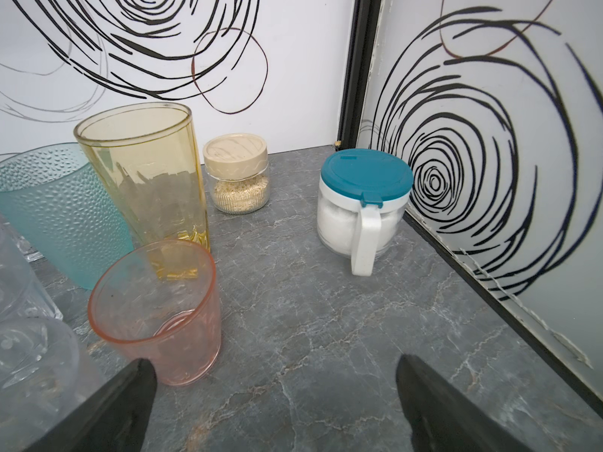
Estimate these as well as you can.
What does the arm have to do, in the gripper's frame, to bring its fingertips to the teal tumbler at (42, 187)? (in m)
You'd move 0.160 meters left, 0.029 meters up and 0.110 meters forward.
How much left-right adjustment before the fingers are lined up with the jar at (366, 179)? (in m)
For the jar at (366, 179): 0.085 meters right.
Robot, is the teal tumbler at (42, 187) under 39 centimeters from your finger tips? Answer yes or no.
Yes
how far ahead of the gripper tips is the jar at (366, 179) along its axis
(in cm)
Something like 15.7 centimeters.
